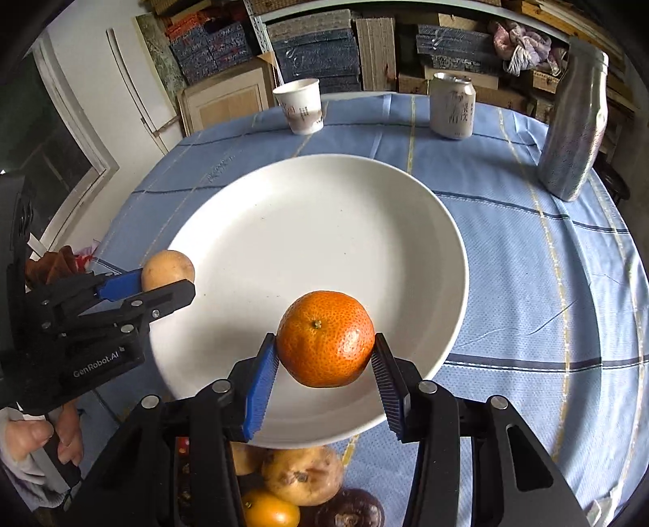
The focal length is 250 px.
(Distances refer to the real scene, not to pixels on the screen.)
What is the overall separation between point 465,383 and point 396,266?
0.100 meters

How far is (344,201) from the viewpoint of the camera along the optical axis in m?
0.230

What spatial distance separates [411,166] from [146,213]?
41.5cm

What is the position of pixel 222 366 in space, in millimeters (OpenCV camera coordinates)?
(-77, 67, 166)

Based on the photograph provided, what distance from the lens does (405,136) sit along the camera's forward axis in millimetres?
299

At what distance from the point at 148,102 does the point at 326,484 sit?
164.7 centimetres

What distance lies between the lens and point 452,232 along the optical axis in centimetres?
15.8

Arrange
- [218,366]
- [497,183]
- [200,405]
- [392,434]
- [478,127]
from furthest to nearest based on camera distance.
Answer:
[478,127] > [497,183] > [218,366] > [392,434] > [200,405]

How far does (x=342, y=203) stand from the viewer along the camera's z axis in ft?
0.754

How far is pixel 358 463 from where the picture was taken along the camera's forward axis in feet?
0.408

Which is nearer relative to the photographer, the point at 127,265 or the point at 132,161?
the point at 127,265

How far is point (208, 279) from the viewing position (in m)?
0.215

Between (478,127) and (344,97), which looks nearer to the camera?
(478,127)

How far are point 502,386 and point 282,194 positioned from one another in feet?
0.856

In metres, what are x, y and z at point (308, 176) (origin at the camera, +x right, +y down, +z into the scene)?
(-0.019, -0.102, 0.242)

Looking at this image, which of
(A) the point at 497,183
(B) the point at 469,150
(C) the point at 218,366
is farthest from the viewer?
(B) the point at 469,150

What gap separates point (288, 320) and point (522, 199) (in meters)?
0.273

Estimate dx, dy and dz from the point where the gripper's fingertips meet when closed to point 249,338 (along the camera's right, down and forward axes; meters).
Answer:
(-0.059, 0.010, 0.047)

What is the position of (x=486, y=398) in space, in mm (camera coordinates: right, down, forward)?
(106, 81, 126)

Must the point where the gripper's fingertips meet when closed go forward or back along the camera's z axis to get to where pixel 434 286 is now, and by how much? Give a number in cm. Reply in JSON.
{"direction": "forward", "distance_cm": 2.6}

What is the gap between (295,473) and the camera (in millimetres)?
99

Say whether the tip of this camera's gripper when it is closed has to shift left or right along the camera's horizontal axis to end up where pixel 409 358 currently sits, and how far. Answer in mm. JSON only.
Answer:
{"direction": "right", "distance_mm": 46}

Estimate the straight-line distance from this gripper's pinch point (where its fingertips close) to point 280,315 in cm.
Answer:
6.4

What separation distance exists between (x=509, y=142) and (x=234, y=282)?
41.9 cm

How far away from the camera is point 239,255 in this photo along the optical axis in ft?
0.733

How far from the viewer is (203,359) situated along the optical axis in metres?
0.169

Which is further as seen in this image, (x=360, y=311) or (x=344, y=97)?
(x=344, y=97)
